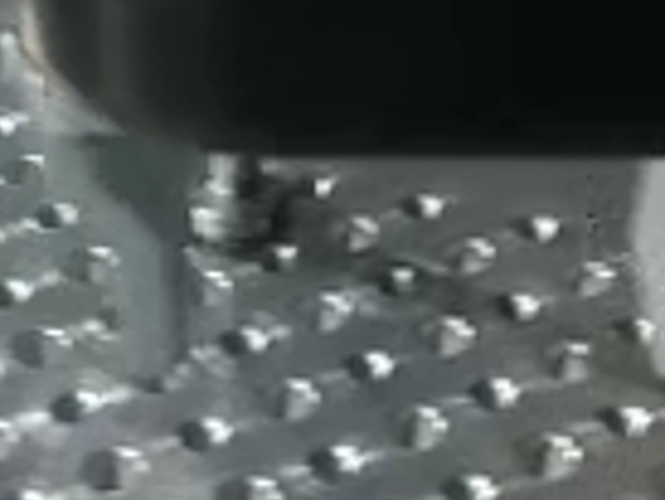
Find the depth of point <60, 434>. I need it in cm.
About 22.0 cm.
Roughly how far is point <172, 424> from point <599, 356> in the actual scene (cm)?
About 6.8 cm.
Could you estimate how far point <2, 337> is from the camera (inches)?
About 9.2 in.
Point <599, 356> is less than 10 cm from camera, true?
No.
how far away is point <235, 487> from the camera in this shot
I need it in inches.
About 8.4 in.
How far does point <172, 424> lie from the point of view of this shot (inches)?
About 8.7 in.
